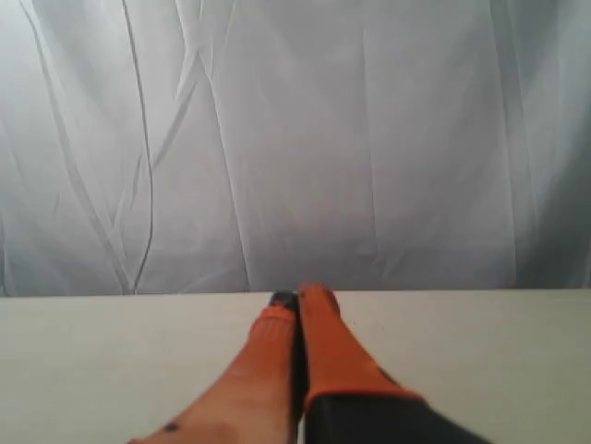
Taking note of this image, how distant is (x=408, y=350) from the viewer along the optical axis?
1.886ft

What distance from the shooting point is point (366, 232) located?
791 millimetres

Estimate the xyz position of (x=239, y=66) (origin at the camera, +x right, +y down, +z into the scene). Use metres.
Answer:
(-0.086, -0.215, 0.716)

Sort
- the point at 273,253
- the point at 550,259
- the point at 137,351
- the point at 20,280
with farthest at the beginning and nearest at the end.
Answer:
the point at 20,280 > the point at 273,253 > the point at 550,259 > the point at 137,351

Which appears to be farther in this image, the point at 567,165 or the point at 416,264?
the point at 416,264

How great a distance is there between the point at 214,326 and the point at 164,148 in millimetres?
326

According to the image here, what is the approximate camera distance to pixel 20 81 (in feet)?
2.645

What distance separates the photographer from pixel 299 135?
2.440 feet

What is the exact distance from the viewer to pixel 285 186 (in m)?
0.785

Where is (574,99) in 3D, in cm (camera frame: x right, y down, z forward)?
(39.3, -14.5, 64.4)

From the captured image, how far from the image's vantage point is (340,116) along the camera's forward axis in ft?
2.353

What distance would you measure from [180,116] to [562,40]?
0.579m

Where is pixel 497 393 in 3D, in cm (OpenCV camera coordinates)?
(21.9, 20.6, 49.7)

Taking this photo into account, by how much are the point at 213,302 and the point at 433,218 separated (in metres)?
0.384

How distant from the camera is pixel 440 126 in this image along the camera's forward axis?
2.275ft

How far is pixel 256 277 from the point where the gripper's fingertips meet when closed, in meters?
0.769

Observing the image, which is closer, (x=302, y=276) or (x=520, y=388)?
(x=520, y=388)

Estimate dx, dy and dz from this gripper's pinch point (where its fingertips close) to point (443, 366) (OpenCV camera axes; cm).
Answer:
(17.5, 16.0, 42.2)

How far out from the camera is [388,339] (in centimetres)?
59.8

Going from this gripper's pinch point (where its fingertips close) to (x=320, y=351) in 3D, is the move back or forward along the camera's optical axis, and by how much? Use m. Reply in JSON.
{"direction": "back", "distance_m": 0.034}

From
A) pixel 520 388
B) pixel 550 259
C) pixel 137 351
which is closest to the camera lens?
pixel 520 388

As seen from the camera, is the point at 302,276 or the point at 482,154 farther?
the point at 302,276

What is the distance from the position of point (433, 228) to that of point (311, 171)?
22.4cm

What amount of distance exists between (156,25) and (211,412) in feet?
2.452

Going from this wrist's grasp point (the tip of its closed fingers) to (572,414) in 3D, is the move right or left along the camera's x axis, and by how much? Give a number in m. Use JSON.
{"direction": "right", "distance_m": 0.278}

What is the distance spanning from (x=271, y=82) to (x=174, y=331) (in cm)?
40.5

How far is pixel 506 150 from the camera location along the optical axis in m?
0.689
